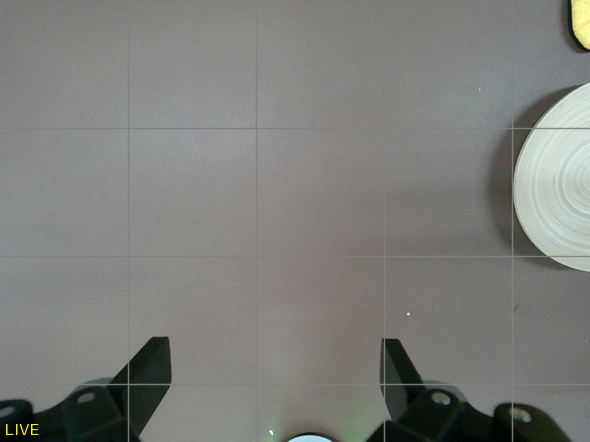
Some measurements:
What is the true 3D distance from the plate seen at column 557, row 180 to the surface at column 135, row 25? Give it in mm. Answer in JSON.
{"estimate_mm": 723}

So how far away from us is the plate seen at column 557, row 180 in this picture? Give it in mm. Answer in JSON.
{"estimate_mm": 561}

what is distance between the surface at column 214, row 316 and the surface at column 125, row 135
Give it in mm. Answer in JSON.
{"estimate_mm": 357}

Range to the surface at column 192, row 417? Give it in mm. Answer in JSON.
{"estimate_mm": 708}

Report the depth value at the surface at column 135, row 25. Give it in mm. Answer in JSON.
{"estimate_mm": 577}

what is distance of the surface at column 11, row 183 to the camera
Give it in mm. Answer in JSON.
{"estimate_mm": 641}

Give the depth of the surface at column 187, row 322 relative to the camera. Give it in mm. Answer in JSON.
{"estimate_mm": 669}

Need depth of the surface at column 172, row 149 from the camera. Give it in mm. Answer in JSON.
{"estimate_mm": 611}

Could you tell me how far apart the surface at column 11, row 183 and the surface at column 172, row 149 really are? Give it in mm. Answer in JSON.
{"estimate_mm": 312}

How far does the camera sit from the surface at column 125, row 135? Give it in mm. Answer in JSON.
{"estimate_mm": 612}

